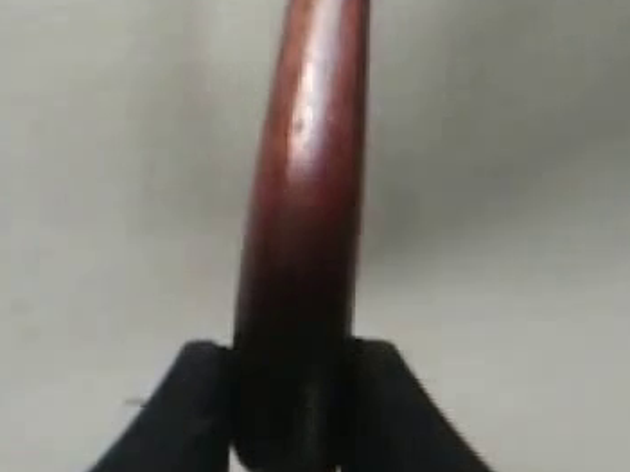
<question>So how far away from us is point (550, 295) in this picture, in centimetres? Round it. Don't use digits.</question>
<answer>Seventeen centimetres</answer>
<question>Work out how much farther point (411, 252) lies from the camera than point (255, 388) does. Measure in centimetres. Round it. Don't use digits.</question>
<answer>Five centimetres</answer>
<question>Could you estimate how far point (175, 67) is from the camera, in centimetres? Round it. Don't use digits.</question>
<answer>Thirteen centimetres</answer>
<question>Depth estimate for point (374, 313), please. Measure in centimetres. Round it. Don't use digits.</question>
<answer>Sixteen centimetres</answer>
<question>Point (295, 101) or point (47, 372), farther from camera?</question>
<answer>Point (47, 372)</answer>
<question>Taking depth into account, what's the distance between point (374, 313) and point (295, 101), in centimetres? Round it. Don't use digits.</question>
<answer>Seven centimetres</answer>
